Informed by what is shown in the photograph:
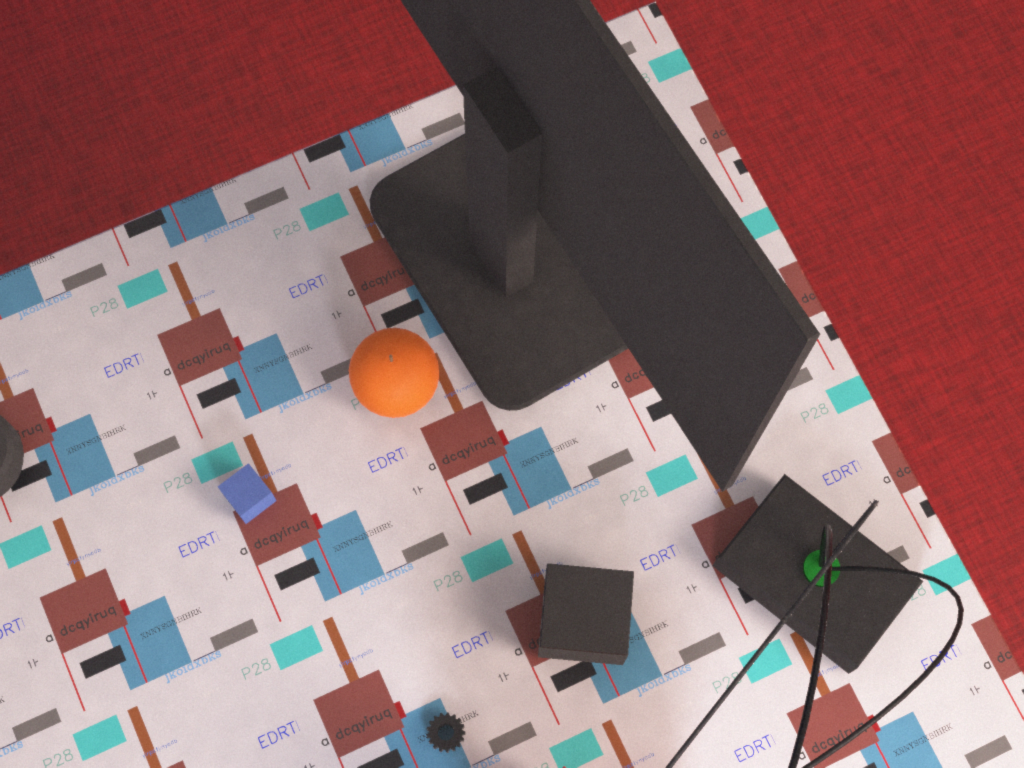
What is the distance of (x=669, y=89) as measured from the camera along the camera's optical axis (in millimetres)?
1377

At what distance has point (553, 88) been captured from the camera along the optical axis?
986 millimetres

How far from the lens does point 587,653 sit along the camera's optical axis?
1.199m

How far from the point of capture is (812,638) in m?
1.230

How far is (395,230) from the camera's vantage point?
132.9 cm

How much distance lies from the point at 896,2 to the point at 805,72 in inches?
6.25

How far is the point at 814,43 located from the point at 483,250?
102.0 centimetres

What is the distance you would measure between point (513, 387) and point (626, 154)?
0.396m

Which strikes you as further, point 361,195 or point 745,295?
point 361,195

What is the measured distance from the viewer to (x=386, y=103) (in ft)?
7.018

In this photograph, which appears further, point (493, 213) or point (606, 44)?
point (493, 213)

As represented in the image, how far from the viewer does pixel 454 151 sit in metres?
1.349

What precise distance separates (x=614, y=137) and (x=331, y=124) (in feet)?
4.102

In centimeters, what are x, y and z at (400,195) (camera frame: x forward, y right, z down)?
(133.8, -8.8, -14.9)

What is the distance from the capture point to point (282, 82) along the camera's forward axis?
2146mm

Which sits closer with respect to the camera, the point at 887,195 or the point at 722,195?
the point at 722,195

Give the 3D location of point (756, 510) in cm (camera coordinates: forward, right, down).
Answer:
(124.3, 18.0, 9.3)
